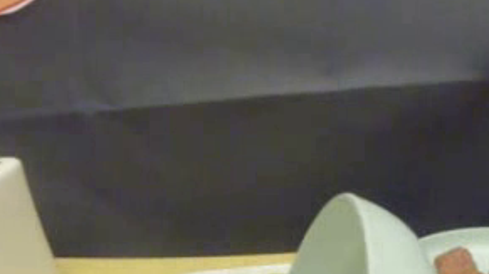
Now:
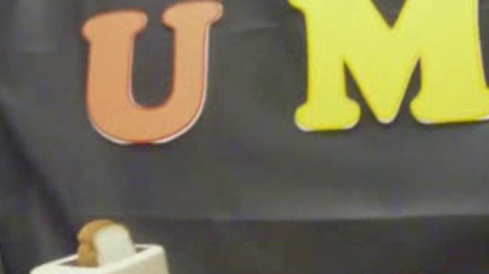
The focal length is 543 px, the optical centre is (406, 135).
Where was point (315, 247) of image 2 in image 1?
[224, 142]
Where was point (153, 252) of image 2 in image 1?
[6, 169]
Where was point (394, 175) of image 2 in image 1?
[329, 35]
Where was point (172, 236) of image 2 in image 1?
[28, 141]
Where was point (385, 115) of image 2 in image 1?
out of view
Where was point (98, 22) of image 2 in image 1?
out of view
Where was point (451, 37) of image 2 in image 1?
out of view
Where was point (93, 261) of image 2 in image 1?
out of view
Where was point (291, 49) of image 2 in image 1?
out of view
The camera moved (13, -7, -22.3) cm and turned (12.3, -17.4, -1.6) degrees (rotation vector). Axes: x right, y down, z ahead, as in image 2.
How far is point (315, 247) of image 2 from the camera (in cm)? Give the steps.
Match in image 1: (224, 142)
Lens distortion: too large to triangulate
Estimated depth: about 89.9 cm
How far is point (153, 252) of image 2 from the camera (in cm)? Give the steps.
Match in image 1: (6, 169)
Lens distortion: too large to triangulate
Estimated depth: about 71.7 cm
